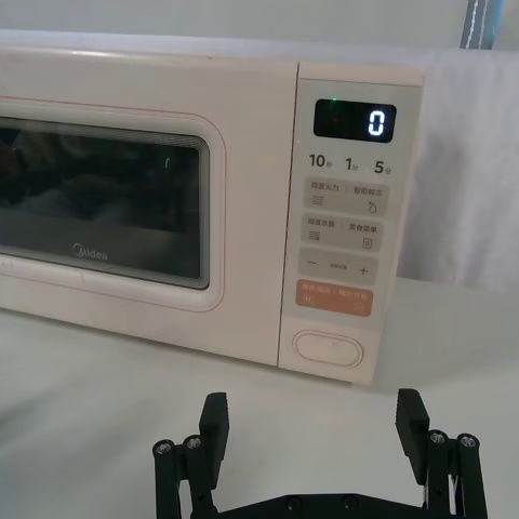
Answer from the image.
Estimate the physical length of the button from the picture. Give it in centimeters. Round it. -> 6
Give me the range from the camera to the button. Give it in centimeters. Round it. -> 34
